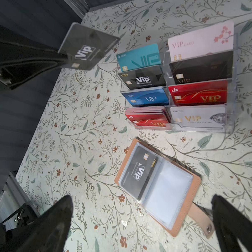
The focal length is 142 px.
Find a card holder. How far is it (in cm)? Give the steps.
Position in the image: (196, 180)
Opposite edges: (153, 218), (184, 168)
Span in pixels = sqrt((184 - 153)^2 + (218 - 168)^2) = 59 px
Actual span: about 10.1 cm
Depth = focal length * actual span / span in pixels = 142 * 10.1 / 59 = 24.3 cm
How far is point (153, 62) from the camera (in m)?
0.246
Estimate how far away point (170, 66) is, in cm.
22.5
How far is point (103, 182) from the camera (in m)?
0.345
